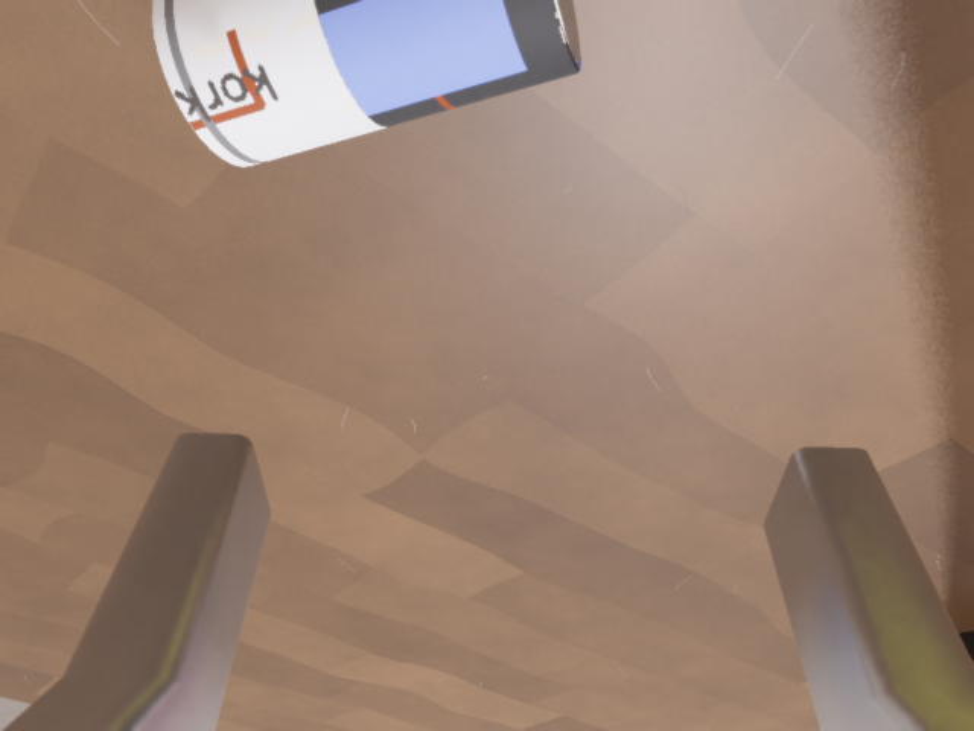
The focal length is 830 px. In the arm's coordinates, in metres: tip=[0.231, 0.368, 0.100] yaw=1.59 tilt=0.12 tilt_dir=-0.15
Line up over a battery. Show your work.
Battery: pixel (349, 64)
Spot straight below the gripper: (525, 89)
Gap right in the image ≈ -0.028 m
Gap up in the image ≈ 0.024 m
Image right, in the arm's axes = (cos(yaw), sin(yaw)) = (cos(1.59), sin(1.59)) = (-0.019, 1.000)
Image up, in the arm's axes = (-sin(yaw), cos(yaw)) = (-1.000, -0.019)
Move = gap right × image right + gap up × image up = -0.028 × (-0.019, 1.000) + 0.024 × (-1.000, -0.019) = (-0.023, -0.028) m
Target = tip + move = (0.231, 0.368) + (-0.023, -0.028) = (0.208, 0.340) m
Distance to move = √((-0.023)² + (-0.028)²) = 0.036 m
Lined up before the move (within 0.02 m)? 0.036 ≥ 0.02, so no
